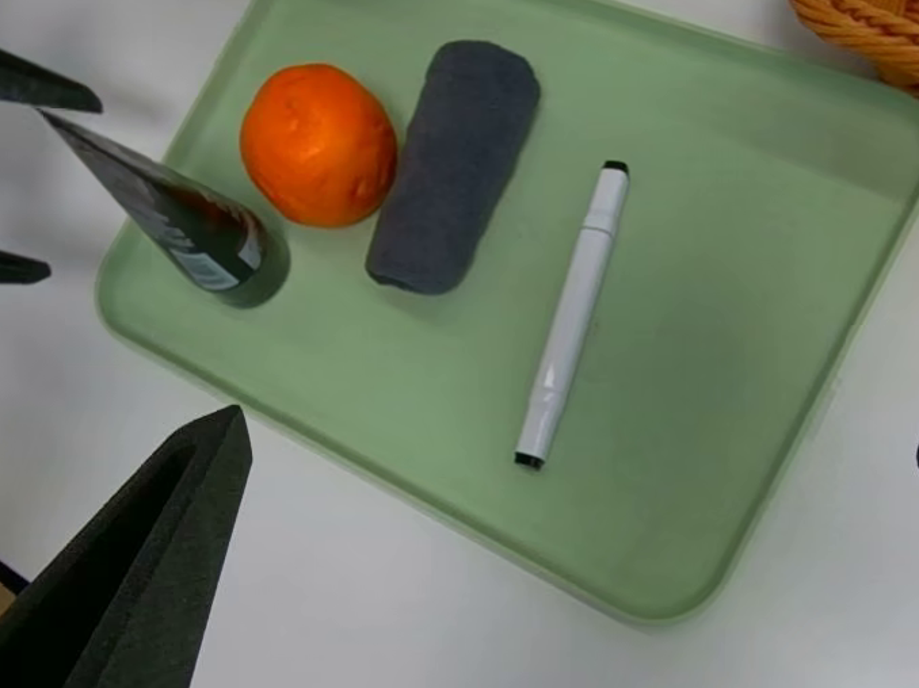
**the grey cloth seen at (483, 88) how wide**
2.0 inches

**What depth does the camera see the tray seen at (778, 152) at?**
16.2 inches

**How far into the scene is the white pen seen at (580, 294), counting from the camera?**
16.0 inches

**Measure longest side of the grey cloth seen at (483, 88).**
4.9 inches

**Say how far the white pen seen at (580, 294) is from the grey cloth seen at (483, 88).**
4.2 inches

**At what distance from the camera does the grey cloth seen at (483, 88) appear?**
16.1 inches

